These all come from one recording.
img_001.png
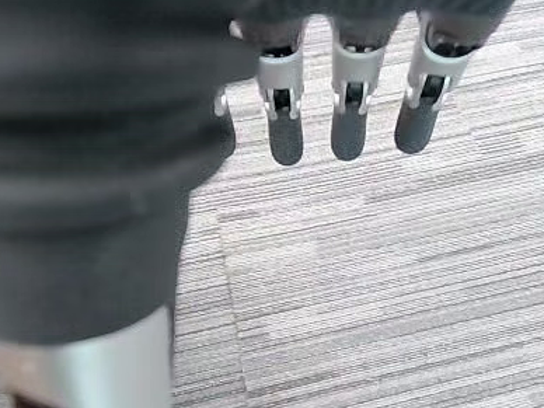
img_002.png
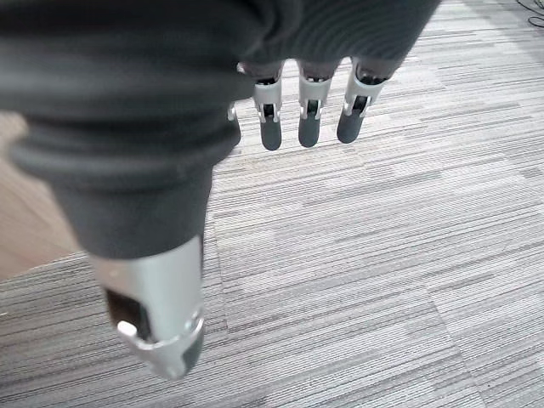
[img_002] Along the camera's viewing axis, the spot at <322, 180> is 65.5 cm out.
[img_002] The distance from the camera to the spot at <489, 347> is 47.7 cm.
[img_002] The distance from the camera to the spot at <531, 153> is 70.3 cm.
